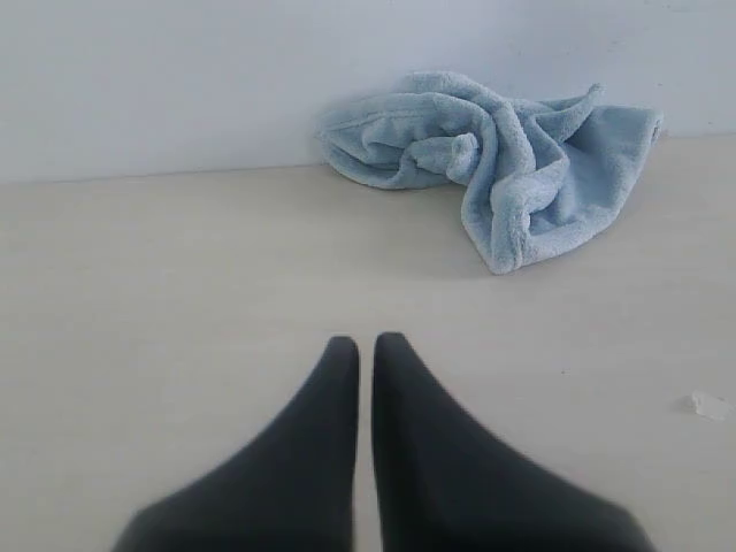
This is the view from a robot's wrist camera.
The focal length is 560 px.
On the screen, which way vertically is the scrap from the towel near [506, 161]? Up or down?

Down.

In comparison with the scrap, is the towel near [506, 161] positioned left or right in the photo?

Left.

